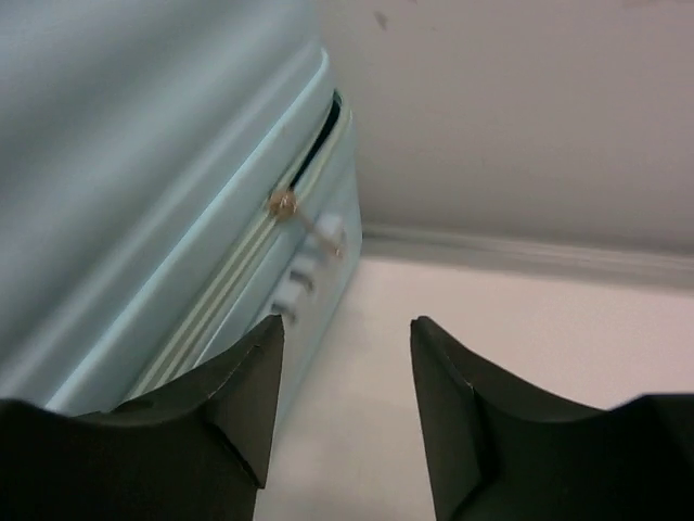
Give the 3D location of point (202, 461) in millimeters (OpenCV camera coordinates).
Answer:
(-24, 31, 67)

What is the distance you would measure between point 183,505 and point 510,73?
10.72 inches

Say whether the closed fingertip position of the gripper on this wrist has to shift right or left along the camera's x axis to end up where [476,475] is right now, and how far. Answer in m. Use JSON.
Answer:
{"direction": "right", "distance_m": 0.024}

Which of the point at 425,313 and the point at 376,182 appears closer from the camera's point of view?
the point at 425,313

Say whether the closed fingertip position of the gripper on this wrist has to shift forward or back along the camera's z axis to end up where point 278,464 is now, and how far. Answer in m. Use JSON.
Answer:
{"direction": "forward", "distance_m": 0.071}

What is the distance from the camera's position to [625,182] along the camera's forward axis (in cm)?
28.2

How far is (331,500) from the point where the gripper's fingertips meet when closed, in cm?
10.8

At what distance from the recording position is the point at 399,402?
234 mm

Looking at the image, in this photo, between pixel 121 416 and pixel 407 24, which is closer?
pixel 121 416

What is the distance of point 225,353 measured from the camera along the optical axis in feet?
0.355

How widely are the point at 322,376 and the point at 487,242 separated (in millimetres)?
157

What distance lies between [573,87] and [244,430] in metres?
0.262

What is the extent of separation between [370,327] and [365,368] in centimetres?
2.9

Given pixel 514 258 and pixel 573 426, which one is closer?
pixel 573 426

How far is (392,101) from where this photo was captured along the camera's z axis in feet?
0.951

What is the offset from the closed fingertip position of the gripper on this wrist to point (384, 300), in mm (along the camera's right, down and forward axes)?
(22, 1, 134)

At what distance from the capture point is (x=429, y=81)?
0.273 m

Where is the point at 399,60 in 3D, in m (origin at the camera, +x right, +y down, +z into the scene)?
(0.028, -0.130, 0.269)

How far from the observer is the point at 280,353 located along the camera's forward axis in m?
0.138

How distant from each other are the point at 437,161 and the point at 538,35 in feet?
0.331

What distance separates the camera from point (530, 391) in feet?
0.270

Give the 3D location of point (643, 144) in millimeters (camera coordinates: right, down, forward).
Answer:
(179, -75, 262)

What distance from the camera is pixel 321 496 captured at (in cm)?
20.7

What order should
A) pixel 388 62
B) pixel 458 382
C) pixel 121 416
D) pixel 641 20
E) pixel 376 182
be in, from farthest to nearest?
pixel 376 182 → pixel 388 62 → pixel 641 20 → pixel 458 382 → pixel 121 416

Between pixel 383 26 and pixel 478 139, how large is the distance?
0.314ft

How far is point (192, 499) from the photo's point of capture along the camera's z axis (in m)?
0.065

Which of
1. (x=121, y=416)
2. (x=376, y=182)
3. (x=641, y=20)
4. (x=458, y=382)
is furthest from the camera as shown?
(x=376, y=182)
